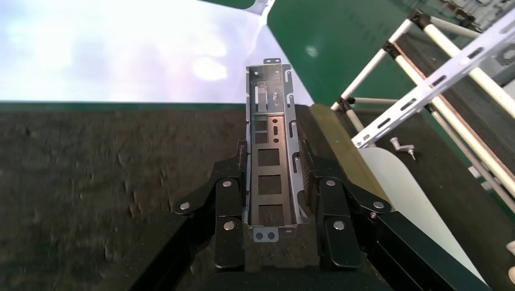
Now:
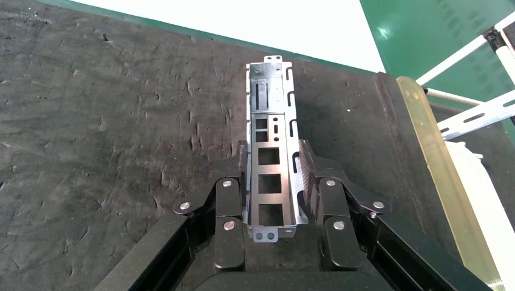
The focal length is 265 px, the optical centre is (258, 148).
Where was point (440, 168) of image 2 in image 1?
[360, 176]
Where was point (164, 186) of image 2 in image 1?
[110, 259]
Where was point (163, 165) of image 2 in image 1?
[106, 239]
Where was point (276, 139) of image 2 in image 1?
moved
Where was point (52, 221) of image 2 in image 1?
out of view
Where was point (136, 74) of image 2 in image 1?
[66, 159]
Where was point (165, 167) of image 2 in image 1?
[108, 240]
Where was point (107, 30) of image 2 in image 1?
[28, 124]
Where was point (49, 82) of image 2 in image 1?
out of view
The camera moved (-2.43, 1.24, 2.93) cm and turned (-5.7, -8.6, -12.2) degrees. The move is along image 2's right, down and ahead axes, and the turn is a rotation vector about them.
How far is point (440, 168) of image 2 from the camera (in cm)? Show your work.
Match in image 1: (360, 176)
Lens distortion: small
With the camera's turn undone = (360, 176) rotated by (5.7, 8.6, 12.2) degrees = (401, 177)
Shift in x = 401 − 440 = -39 px
Pixels from centre = 401 − 258 = 143 px
Depth = (focal length × move right − pixels from centre × move ahead) / shift = (265 × (-2.43) − 143 × 2.93) / (-39) = (-643.95 − 418.99) / (-39) = -1062.94 / (-39) = 27.3 cm
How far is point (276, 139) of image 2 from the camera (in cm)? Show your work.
Match in image 1: it moved, so can't triangulate
Depth by eye ≈ 17.7 cm
